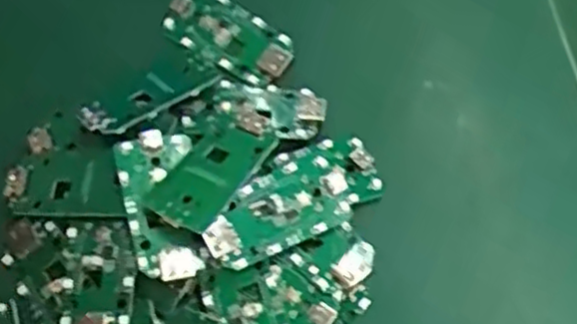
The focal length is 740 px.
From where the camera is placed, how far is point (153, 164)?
309 millimetres

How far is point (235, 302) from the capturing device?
0.968ft

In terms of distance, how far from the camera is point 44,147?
0.332m

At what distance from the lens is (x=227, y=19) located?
1.157ft

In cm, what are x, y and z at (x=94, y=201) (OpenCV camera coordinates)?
(-8.2, 1.7, 31.2)

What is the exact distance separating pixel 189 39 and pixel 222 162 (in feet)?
0.243

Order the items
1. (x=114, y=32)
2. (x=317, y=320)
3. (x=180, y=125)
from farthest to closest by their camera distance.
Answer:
(x=114, y=32)
(x=180, y=125)
(x=317, y=320)

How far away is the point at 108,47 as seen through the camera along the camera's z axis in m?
0.551

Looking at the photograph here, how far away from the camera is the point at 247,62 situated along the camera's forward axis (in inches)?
13.62

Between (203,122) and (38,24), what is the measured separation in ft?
0.670

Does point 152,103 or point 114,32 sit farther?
point 114,32

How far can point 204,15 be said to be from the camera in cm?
35.5

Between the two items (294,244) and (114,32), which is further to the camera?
(114,32)

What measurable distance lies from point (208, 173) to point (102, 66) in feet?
0.892

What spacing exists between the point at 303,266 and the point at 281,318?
0.079ft

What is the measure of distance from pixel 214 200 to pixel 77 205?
6.3 centimetres

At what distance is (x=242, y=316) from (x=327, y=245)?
0.153 feet

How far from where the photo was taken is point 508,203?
32.8 cm

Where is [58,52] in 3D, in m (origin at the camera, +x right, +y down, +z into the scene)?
(-0.155, -0.074, 0.502)

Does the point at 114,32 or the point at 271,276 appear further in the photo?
the point at 114,32

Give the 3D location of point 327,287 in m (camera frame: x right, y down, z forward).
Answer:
(0.016, 0.051, 0.295)

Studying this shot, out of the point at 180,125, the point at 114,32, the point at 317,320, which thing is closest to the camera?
the point at 317,320

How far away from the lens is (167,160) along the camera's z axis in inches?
12.22
